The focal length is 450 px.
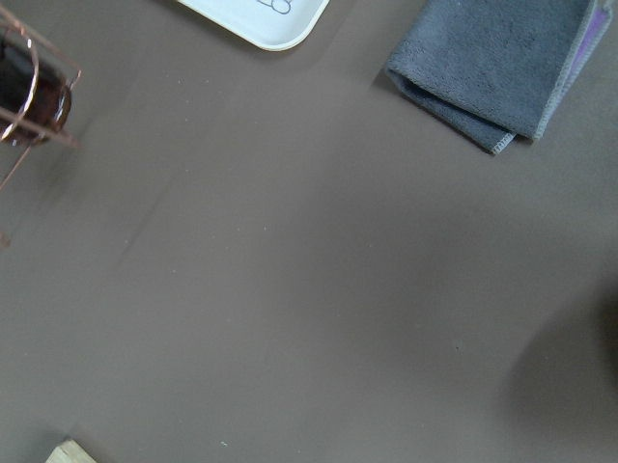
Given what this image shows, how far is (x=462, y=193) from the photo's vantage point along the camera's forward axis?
1.136 ft

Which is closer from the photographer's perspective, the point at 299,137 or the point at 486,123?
the point at 486,123

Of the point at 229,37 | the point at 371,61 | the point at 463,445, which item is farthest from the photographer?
the point at 229,37

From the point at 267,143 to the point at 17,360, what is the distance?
306 millimetres

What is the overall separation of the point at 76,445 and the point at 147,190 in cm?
23.3

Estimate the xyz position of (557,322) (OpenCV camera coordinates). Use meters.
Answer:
(0.182, 0.068, 0.329)

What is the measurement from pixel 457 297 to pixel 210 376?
212 millimetres

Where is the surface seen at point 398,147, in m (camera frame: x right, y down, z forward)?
(0.070, -0.066, 0.357)

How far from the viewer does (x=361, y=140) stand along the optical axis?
14.28 inches

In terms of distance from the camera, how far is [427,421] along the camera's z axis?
1.120ft

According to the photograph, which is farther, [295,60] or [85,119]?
[85,119]

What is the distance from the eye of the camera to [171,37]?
400 millimetres

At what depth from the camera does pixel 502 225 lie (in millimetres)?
339

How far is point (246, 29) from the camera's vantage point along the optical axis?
1.261 feet

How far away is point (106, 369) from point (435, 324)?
0.934 ft

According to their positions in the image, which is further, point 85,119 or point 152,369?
point 85,119

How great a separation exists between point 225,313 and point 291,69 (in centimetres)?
21.4

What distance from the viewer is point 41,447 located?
0.402 m

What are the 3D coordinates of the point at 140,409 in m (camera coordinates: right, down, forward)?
(-0.147, 0.155, 0.386)

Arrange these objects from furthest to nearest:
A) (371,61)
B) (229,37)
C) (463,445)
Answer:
(229,37)
(371,61)
(463,445)

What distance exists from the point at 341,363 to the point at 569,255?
0.624 ft

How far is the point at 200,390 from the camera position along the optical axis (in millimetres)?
376

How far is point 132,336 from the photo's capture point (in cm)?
39.1
